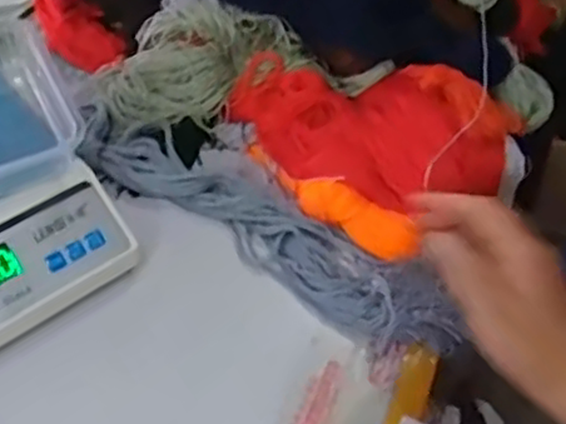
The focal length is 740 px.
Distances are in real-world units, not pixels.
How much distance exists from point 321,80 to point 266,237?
0.466ft

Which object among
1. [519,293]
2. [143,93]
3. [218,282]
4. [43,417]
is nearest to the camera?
[519,293]

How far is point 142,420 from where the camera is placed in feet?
1.689

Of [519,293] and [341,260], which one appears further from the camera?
[341,260]

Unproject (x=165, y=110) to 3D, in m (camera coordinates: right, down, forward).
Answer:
(-0.101, -0.088, 0.638)

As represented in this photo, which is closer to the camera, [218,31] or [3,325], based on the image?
[3,325]

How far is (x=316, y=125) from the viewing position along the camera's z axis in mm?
623

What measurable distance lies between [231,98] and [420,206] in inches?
9.05

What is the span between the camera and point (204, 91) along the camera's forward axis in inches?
24.69

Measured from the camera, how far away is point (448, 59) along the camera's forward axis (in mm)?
579

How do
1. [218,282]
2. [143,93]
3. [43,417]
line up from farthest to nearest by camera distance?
[143,93]
[218,282]
[43,417]

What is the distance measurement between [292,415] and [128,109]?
1.015ft

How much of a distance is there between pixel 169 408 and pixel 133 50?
12.47 inches

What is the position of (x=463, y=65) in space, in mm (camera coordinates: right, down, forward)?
(139, -112, 570)

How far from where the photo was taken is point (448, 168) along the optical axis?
559mm

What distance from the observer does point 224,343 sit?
1.786 ft

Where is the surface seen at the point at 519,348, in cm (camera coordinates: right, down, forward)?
(13.7, 7.9, 43.5)

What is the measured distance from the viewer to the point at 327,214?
592 mm

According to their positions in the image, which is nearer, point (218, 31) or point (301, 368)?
point (301, 368)

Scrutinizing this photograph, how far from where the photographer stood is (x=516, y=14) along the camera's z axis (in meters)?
0.642

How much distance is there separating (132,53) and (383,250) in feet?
0.928

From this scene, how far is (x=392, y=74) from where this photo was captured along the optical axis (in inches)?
23.63

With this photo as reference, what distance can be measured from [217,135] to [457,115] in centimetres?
21.2
